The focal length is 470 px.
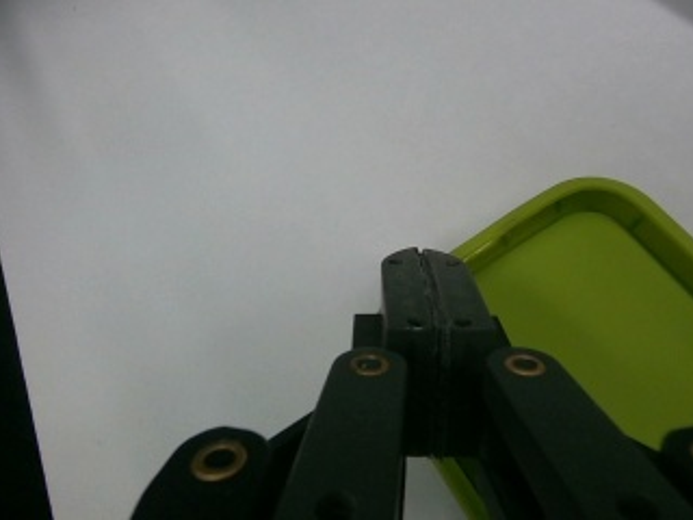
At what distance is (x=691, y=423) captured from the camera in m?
0.092

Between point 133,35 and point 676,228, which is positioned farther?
point 133,35

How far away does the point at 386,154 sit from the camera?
14.4 centimetres

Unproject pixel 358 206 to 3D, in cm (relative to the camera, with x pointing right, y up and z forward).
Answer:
(0.4, 1.6, 13.8)

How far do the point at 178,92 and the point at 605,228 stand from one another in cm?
15.1

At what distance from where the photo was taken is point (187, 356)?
0.130 meters

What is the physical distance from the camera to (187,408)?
0.124 meters

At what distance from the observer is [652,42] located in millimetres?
140

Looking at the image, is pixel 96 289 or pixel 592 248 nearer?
pixel 592 248

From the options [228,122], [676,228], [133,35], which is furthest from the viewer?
[133,35]

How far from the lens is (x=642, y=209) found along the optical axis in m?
0.115

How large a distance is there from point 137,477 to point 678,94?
7.12 inches

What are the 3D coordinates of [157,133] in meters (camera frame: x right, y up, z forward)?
(-0.066, 0.044, 0.169)

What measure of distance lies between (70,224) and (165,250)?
0.038 m

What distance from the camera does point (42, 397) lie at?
0.134 metres

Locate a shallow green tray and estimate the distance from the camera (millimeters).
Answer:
(659, 326), 104 millimeters

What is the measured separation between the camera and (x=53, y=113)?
186 millimetres

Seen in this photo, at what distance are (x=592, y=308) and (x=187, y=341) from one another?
0.105m
